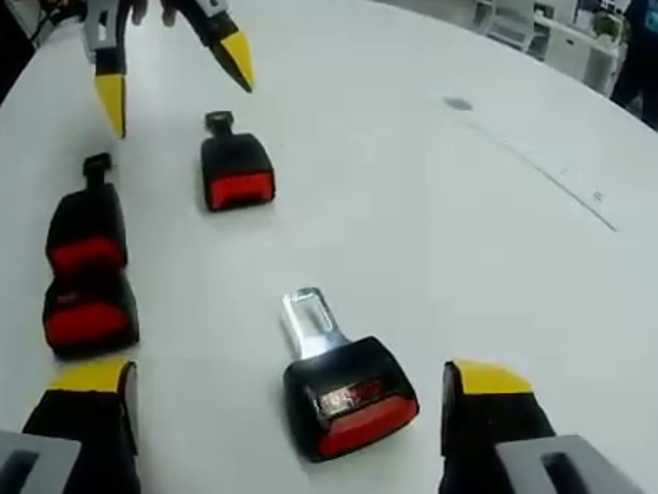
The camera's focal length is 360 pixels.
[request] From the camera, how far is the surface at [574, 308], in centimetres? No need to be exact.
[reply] It's 22 cm away.
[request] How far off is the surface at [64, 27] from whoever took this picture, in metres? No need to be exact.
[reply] Looks like 0.86 m.
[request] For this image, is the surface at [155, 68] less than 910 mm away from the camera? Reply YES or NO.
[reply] YES
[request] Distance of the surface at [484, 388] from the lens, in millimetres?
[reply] It's roughly 90 mm from the lens.
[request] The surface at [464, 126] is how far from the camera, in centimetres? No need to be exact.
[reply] The depth is 40 cm.
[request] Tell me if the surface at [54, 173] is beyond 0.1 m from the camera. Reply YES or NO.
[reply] YES
